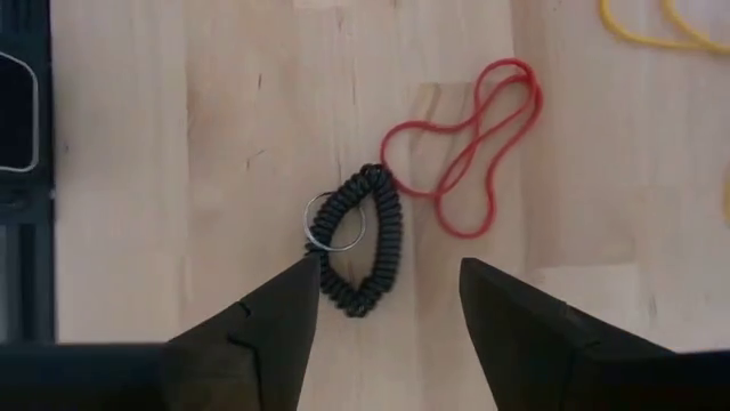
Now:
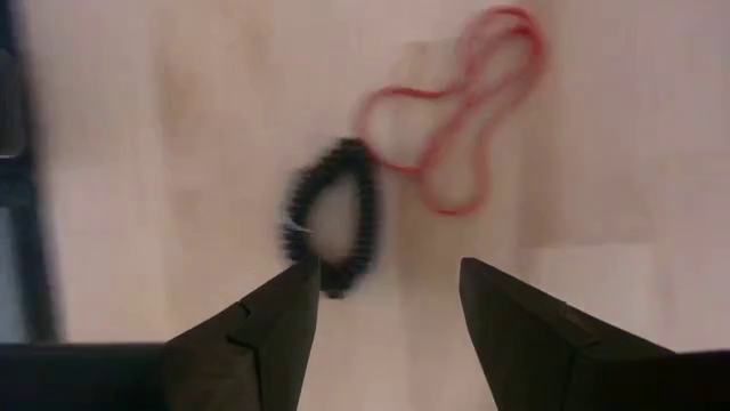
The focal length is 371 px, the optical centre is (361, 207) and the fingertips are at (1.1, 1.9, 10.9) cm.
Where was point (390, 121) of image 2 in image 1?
[408, 152]
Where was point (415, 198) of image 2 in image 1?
[432, 222]
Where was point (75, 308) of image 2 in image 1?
[70, 318]
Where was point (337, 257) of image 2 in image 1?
[357, 276]
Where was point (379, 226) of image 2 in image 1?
[398, 248]
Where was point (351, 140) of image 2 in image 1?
[375, 166]
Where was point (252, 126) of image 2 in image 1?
[278, 150]
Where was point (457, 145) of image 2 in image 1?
[470, 174]
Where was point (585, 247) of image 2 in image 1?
[583, 266]
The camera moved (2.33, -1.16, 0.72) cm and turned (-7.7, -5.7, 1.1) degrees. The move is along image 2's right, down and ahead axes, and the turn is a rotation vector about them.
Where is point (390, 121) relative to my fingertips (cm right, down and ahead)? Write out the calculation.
Same point in image 1: (408, 152)
Lens distortion: small
With the camera's turn undone = (408, 152) rotated by (7.7, 5.7, -1.1) degrees = (447, 97)
Shift in x = 447 − 390 = 57 px
Pixels from centre = 447 − 361 = 86 px
Depth = (focal length × move right − pixels from centre × move ahead) ÷ shift = (371 × 2.33 − 86 × 0.72) ÷ 57 = (864.43 − 61.92) ÷ 57 = 802.51 ÷ 57 = 14.1 cm
Right of the camera = (x − centre x) × depth ÷ focal length = (390 − 361) × 14.1 ÷ 371 = 1.1 cm
Down from the camera = (y − centre y) × depth ÷ focal length = (121 − 207) × 14.1 ÷ 371 = -3.3 cm
Offset = (right, down, depth) − fingertips = (1.1, -3.3, 14.1) − (1.1, 1.9, 10.9) = (0.0, -5.2, 3.2) cm
Between the fingers? no
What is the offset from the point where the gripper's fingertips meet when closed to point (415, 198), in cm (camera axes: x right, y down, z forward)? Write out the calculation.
Same point in image 1: (432, 222)
Lens distortion: small
With the camera's turn undone = (432, 222) rotated by (7.7, 5.7, -1.1) degrees = (471, 170)
Shift in x = 471 − 415 = 56 px
Pixels from centre = 471 − 361 = 110 px
Depth = (focal length × move right − pixels from centre × move ahead) ÷ shift = (371 × 2.33 − 110 × 0.72) ÷ 56 = (864.43 − 79.2) ÷ 56 = 785.23 ÷ 56 = 14.0 cm
Right of the camera = (x − centre x) × depth ÷ focal length = (415 − 361) × 14.0 ÷ 371 = 2.0 cm
Down from the camera = (y − centre y) × depth ÷ focal length = (198 − 207) × 14.0 ÷ 371 = -0.3 cm
Offset = (right, down, depth) − fingertips = (2.0, -0.3, 14.0) − (1.1, 1.9, 10.9) = (0.9, -2.2, 3.1) cm
Between the fingers? no
